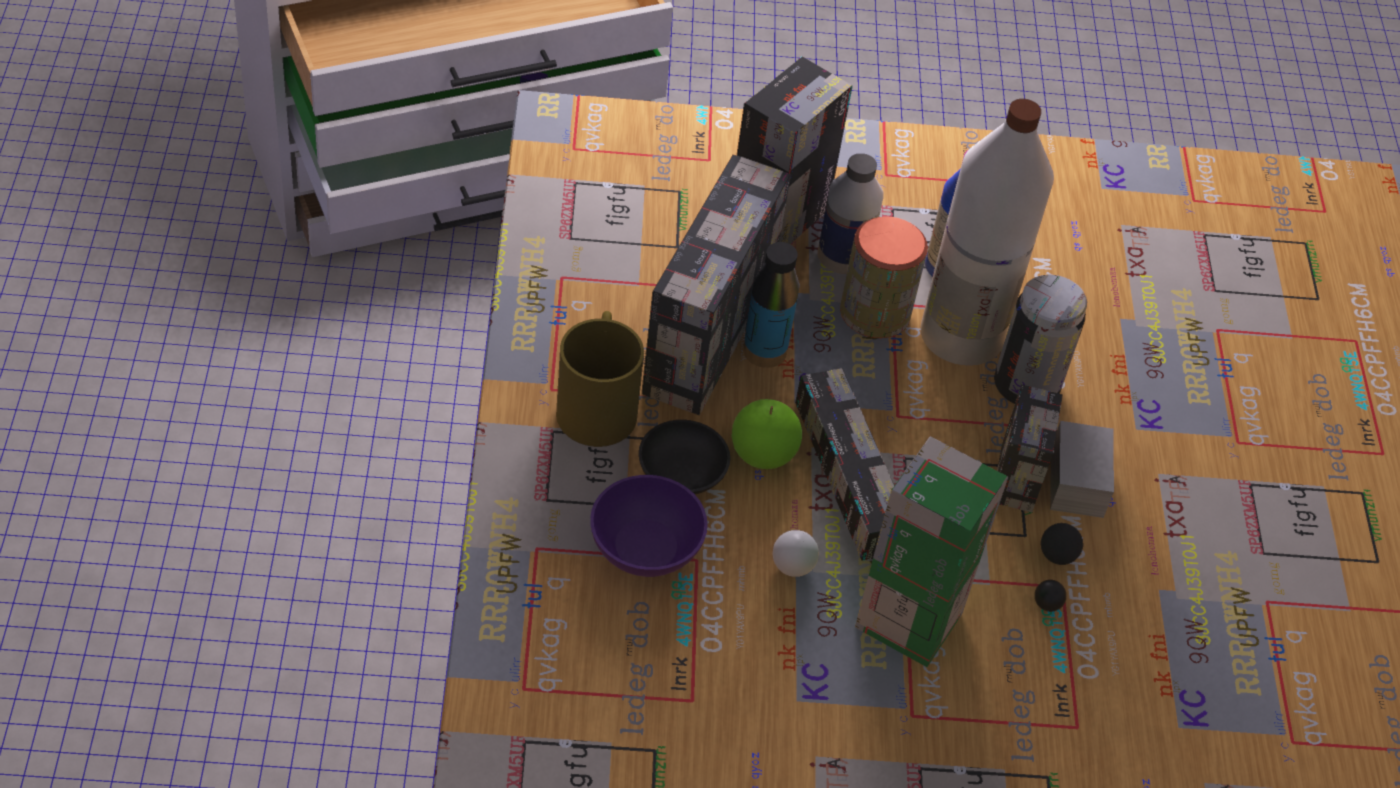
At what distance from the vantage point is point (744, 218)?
6.603 ft

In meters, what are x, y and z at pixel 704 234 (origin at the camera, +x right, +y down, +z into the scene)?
(0.004, -0.153, 1.994)

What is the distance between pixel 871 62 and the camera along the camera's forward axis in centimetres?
379.2

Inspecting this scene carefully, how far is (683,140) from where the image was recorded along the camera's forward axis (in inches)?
90.41

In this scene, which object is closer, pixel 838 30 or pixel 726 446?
pixel 726 446

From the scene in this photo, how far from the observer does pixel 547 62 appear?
303.8 cm

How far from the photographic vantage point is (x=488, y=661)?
6.044 feet

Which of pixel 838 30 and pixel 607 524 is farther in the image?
pixel 838 30

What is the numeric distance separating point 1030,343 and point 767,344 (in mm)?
259

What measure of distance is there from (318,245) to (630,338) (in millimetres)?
1451

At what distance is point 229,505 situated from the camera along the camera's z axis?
3.029 m

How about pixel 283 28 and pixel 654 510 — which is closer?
pixel 654 510

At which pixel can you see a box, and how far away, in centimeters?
(712,284), 195.3 centimeters

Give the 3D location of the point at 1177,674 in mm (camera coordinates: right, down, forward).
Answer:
(437, 257, 1900)

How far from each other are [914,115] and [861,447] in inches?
71.94

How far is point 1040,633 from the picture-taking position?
1.916 metres

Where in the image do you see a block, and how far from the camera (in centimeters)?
(1082, 469), 199.2 centimeters

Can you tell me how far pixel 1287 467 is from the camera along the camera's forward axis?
2.072 metres

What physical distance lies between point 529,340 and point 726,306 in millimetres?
228
